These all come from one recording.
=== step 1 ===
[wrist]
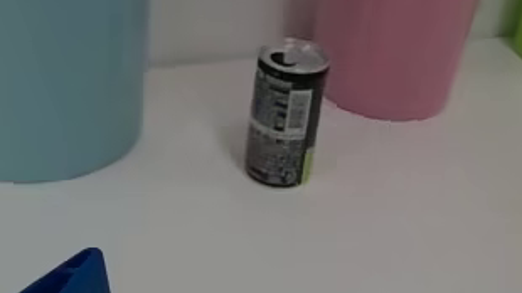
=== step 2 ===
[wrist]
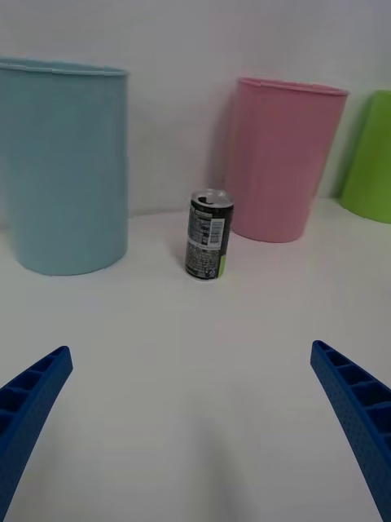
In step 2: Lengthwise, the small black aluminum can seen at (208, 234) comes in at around 113 mm.
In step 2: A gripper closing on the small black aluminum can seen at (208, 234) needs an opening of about 50 mm.
